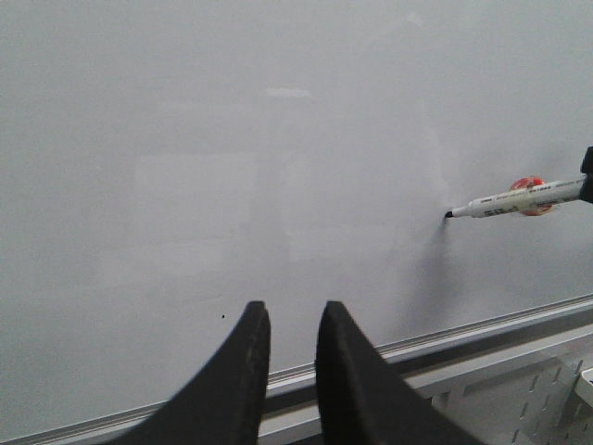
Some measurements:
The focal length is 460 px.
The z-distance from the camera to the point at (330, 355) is 9.3 cm.
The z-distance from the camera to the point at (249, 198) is 27.8 cm.
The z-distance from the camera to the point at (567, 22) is 34.2 cm.
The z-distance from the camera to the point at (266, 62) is 25.5 cm.
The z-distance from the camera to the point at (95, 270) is 25.4 cm.
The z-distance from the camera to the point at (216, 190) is 26.8 cm.
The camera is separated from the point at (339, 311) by 10.7 cm.
